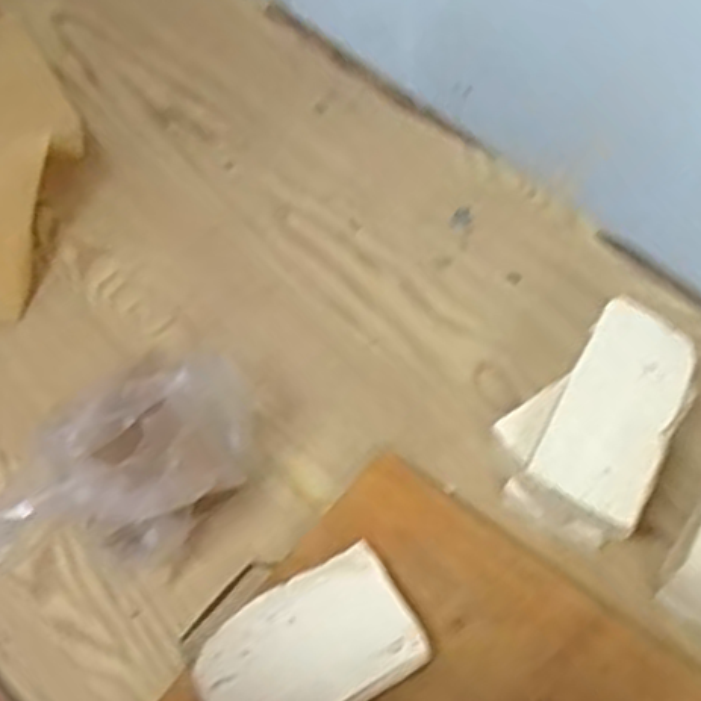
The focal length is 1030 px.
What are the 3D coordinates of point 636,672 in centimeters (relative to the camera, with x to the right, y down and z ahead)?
(18.3, 20.6, 64.5)

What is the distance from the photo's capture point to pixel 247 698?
2.052 feet

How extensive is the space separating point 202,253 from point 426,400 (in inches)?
9.61

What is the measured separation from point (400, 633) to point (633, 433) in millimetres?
196

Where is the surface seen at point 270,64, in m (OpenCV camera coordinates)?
(-0.076, -0.272, 0.986)

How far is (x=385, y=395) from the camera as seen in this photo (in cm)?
78.9

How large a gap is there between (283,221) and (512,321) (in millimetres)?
220

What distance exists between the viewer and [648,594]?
0.678 m

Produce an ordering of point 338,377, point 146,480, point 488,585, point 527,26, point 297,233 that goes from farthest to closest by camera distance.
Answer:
point 527,26
point 297,233
point 338,377
point 488,585
point 146,480

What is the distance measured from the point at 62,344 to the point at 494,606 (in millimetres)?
417

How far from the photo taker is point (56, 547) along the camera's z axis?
2.485ft

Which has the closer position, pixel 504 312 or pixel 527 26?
pixel 504 312

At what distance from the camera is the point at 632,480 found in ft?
2.114

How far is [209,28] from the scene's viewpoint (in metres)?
1.018

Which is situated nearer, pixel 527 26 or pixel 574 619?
pixel 574 619

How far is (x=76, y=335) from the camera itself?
2.808 ft

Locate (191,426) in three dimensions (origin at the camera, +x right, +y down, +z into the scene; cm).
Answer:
(-10.1, 4.8, 65.4)

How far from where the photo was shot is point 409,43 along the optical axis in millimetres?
1329

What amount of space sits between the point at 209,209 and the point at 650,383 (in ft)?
1.412

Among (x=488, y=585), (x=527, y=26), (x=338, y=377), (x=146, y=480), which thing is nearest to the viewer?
(x=146, y=480)

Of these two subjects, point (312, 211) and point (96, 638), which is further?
point (312, 211)

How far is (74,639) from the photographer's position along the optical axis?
0.717 m

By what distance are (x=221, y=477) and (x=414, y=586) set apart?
0.154 m
